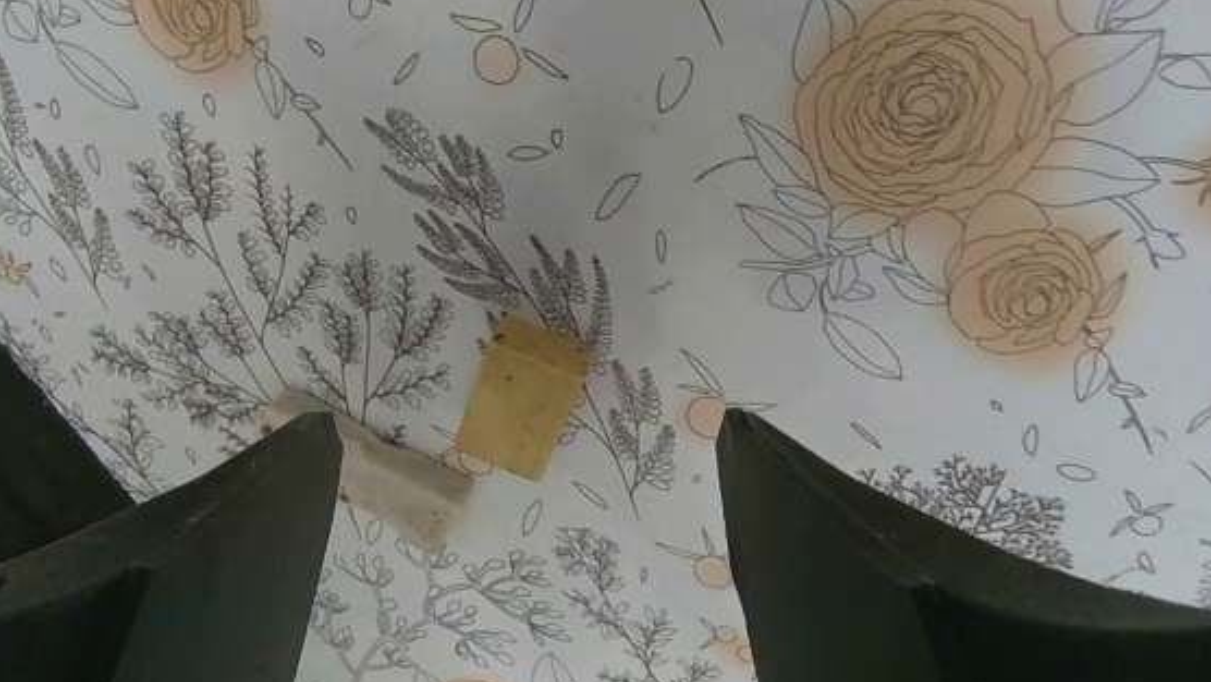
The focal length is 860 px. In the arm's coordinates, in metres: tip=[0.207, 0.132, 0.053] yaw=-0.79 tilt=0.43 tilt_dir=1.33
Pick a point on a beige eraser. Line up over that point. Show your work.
Beige eraser: pixel (530, 378)
Going straight down, the gripper lands at: (575, 314)
Error right in the image ~ -0.007 m
Error up in the image ~ -0.010 m
Image right, in the arm's axes = (cos(yaw), sin(yaw)) = (cos(-0.79), sin(-0.79)) = (0.704, -0.710)
Image up, in the arm's axes = (-sin(yaw), cos(yaw)) = (0.710, 0.704)
Move = error right * image right + error up * image up = -0.007 * (0.704, -0.710) + (-0.010) * (0.710, 0.704) = (-0.012, -0.002) m
New position = tip + move = (0.207, 0.132) + (-0.012, -0.002) = (0.195, 0.130) m
Length of the move = sqrt((-0.012)**2 + (-0.002)**2) = 0.012 m
Lined up before moving (within 0.02 m)? 0.012 < 0.02, so yes
